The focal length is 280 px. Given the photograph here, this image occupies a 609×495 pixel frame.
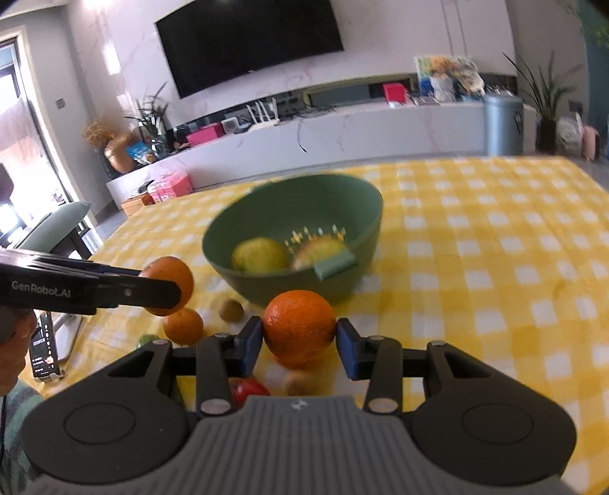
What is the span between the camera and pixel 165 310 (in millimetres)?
169

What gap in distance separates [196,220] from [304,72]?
1.54m

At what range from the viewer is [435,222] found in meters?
0.35

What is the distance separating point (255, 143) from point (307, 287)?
1675mm

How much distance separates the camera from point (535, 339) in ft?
0.59

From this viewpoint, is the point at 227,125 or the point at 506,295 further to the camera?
the point at 227,125

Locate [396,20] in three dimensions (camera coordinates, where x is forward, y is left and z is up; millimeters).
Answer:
(1220, -583, 1441)

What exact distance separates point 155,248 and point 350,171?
1.338 feet

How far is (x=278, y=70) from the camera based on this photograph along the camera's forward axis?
1591mm

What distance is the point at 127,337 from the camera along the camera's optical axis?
1.035ft

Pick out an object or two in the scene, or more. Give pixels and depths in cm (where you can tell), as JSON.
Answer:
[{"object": "phone", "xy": [45, 342]}, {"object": "red tomato", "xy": [249, 392]}, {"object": "small brown fruit", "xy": [231, 310], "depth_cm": 29.0}, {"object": "green cucumber", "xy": [149, 338]}]

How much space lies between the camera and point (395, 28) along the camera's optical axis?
125.9 cm

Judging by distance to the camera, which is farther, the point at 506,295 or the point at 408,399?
the point at 506,295

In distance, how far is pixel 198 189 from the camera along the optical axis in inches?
78.83

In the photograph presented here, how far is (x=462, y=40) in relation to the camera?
1.18 meters

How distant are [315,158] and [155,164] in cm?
125.9

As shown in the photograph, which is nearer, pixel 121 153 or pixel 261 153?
pixel 261 153

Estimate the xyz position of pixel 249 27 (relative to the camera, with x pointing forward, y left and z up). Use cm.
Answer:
(133.8, 31.6, 142.9)
